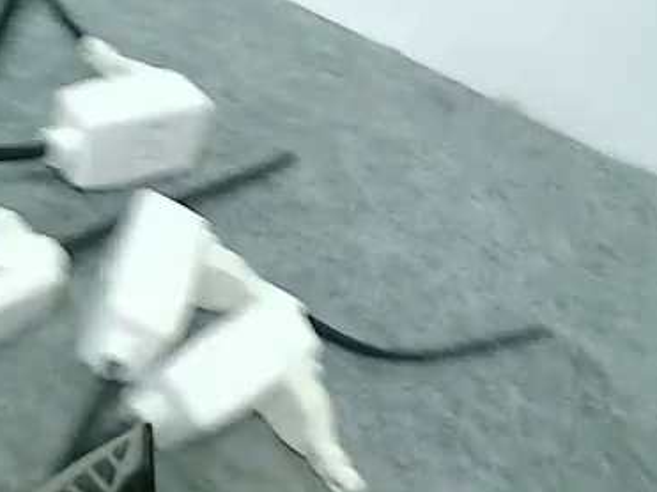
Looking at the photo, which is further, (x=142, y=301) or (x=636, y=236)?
(x=636, y=236)

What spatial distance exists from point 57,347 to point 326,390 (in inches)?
3.39

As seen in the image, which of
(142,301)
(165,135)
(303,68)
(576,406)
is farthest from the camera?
(303,68)

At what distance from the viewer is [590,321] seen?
0.359 metres

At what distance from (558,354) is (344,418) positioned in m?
0.120

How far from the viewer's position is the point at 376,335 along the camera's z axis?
280mm

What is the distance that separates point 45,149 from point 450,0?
0.840 ft

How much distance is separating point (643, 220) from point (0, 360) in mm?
363

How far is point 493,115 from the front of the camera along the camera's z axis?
1.476 feet

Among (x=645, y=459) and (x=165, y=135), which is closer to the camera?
(x=165, y=135)

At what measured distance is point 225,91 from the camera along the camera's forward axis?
1.097ft

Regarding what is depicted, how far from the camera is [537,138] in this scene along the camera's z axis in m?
0.456

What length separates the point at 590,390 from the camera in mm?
324

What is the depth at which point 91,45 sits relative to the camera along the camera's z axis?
291 mm

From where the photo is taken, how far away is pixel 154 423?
0.617 feet

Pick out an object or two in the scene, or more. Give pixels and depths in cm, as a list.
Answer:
- paired plugs [227,358]: 19.8 cm

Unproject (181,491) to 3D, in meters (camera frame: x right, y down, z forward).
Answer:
(-0.038, 0.063, 0.199)

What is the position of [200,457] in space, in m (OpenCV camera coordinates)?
(-0.034, 0.057, 0.209)
